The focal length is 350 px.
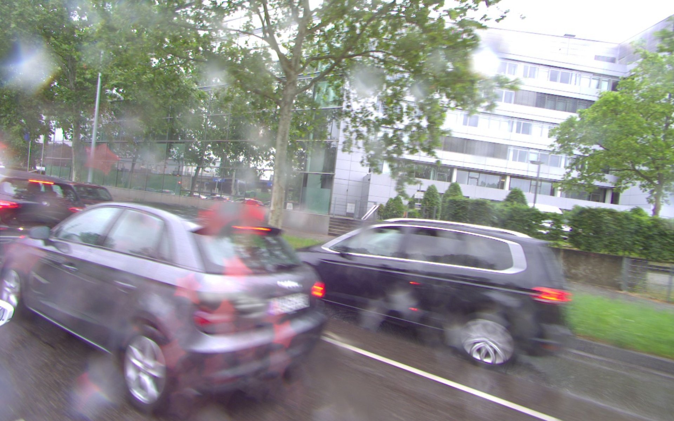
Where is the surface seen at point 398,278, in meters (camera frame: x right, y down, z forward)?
(0.82, 0.75, 4.67)

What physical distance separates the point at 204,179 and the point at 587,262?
25023 mm

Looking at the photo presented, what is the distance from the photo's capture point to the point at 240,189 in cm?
2510

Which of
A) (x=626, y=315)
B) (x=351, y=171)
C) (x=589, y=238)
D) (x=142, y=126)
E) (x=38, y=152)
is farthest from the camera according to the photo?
(x=38, y=152)

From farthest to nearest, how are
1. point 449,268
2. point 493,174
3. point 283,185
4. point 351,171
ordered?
point 493,174 → point 351,171 → point 283,185 → point 449,268

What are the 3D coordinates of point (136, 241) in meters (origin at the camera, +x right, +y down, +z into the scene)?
(-1.87, 0.19, 3.21)

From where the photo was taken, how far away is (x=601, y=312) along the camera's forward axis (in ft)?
23.5

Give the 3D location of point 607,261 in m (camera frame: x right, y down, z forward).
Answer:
(10.90, 1.61, 14.03)

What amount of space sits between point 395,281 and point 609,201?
57369 millimetres

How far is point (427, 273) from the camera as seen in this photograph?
4543mm

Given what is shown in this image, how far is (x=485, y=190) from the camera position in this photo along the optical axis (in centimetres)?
4027

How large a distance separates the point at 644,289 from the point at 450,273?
1381 cm

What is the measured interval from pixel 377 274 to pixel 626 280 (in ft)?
44.7

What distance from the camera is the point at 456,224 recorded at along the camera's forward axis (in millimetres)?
17404

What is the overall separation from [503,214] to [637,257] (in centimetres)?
587

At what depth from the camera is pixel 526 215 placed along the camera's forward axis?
15807mm

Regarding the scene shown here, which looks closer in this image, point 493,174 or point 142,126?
point 142,126

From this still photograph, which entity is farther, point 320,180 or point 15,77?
point 320,180

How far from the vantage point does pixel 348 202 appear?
45.1 metres

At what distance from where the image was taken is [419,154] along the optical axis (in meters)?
10.6

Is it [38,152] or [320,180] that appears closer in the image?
[320,180]

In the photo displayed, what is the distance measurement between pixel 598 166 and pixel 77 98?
33435 millimetres

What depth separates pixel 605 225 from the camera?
14458 millimetres
